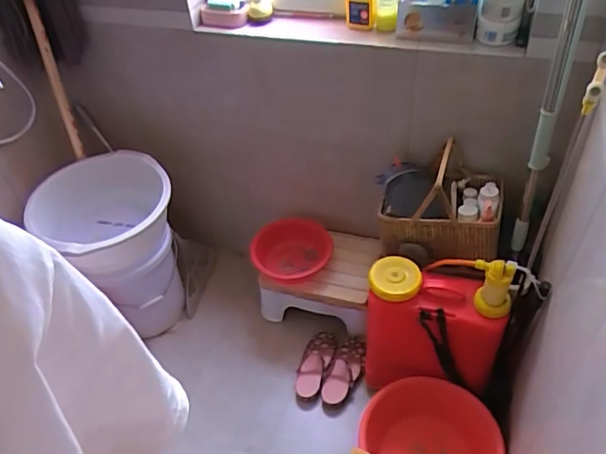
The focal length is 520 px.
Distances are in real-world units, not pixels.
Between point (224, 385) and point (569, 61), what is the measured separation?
1223 mm

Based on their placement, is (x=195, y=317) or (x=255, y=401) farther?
(x=195, y=317)

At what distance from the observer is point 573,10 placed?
102.3 cm

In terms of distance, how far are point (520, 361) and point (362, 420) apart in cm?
46.1

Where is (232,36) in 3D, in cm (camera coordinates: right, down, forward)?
(-19.1, -51.3, 139.3)

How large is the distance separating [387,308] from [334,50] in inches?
28.15

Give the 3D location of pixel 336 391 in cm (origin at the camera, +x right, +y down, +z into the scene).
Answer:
(9.8, 48.4, 151.9)

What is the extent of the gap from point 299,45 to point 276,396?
1009 mm

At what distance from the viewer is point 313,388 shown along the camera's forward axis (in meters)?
1.53

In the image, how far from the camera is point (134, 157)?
1.56 metres

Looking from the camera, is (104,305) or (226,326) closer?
(104,305)

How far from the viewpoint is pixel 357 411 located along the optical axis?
1.48m

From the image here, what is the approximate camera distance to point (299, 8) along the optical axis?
1.42m

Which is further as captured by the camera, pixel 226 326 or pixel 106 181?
pixel 226 326

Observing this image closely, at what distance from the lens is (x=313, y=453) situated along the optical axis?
4.622ft

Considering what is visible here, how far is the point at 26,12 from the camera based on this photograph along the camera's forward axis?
1.40m

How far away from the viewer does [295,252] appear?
162.6 centimetres

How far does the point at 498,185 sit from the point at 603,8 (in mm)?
433

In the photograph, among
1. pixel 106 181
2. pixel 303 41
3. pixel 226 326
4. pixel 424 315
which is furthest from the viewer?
pixel 226 326

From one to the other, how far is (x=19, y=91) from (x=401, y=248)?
1.07m

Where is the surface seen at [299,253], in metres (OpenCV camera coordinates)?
(-0.010, 0.082, 1.625)

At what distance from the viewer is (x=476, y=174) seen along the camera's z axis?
4.618ft

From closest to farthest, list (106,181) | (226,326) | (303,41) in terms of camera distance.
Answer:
(303,41)
(106,181)
(226,326)
